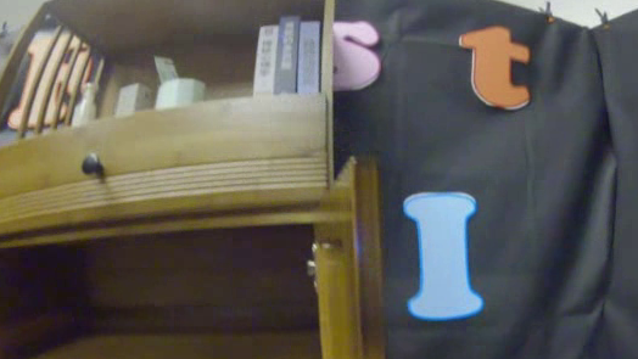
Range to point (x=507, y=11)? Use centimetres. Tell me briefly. Roughly 104.7 centimeters from the viewpoint.
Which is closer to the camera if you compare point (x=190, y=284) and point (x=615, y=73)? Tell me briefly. Point (x=190, y=284) is closer to the camera.
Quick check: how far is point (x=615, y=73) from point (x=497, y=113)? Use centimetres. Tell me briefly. That's roughly 43.0 centimeters.
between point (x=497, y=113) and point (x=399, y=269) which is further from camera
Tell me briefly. Point (x=497, y=113) is further.
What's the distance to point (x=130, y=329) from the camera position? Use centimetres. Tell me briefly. About 64.8 centimeters.
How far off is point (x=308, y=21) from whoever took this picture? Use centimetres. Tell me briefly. Its depth is about 73.9 centimeters.
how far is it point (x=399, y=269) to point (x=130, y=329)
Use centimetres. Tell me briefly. Somewhere around 57.4 centimeters.
